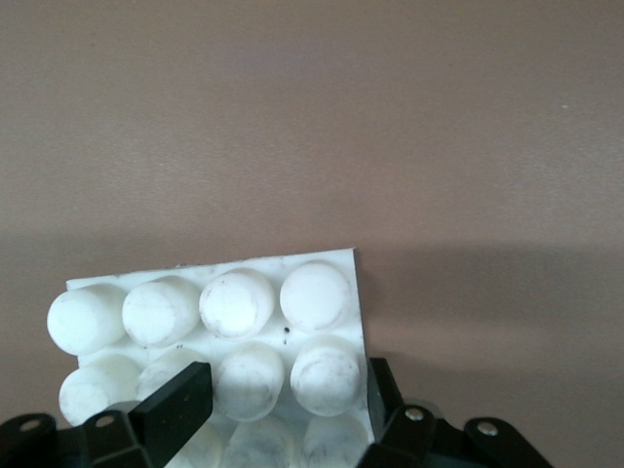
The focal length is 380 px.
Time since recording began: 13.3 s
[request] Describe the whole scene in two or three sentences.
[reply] A white block-like piece with rows of round, raised studs sits near the bottom of the view, with some dark smudges on it. Two black gripper fingers reach in around it from the lower edge. The rest of the view is a plain brownish surface with soft shadows.
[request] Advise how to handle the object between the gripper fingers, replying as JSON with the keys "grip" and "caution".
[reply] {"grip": "Close the fingers evenly on opposite sides and hold it level", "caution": "Avoid letting a finger slip on the rounded bumps"}
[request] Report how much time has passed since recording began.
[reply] 13.3 seconds
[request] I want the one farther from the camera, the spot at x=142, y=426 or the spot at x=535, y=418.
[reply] spot at x=535, y=418
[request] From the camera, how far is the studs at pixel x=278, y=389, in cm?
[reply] 14
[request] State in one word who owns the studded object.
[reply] Unknown
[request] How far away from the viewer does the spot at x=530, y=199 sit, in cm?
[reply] 15
